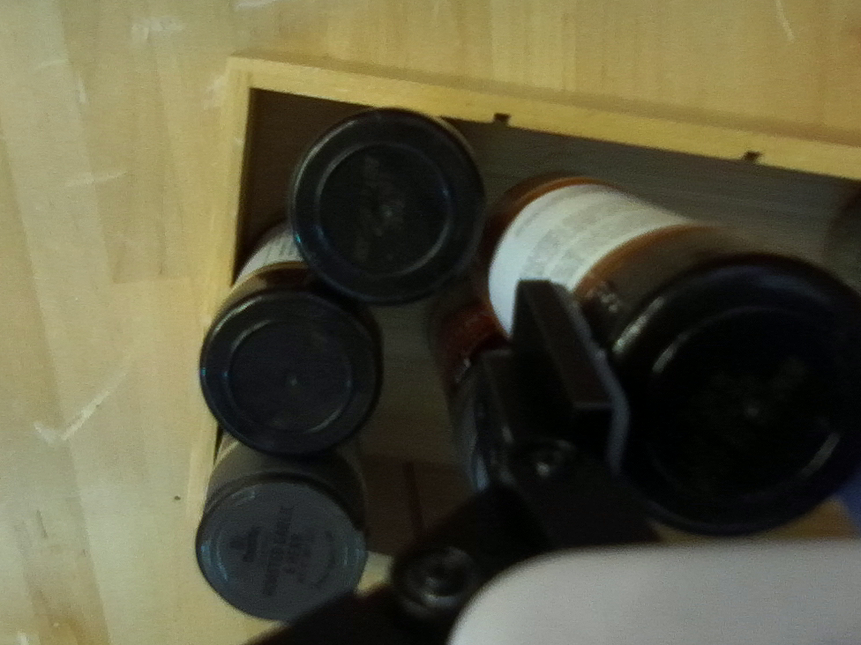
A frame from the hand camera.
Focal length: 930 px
Moving the black-capped jar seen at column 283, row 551 which way, left or right, would make it more off-centre in the picture?
Answer: left
In top-left-origin pixel coordinates, is the y of the black-capped jar minus the y of the black lid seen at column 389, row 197 negative or positive?
Answer: positive
To spot the black-capped jar near the beginning of an edge-to-edge sweep of the photo, should the sweep begin at the right or left edge?
Answer: left
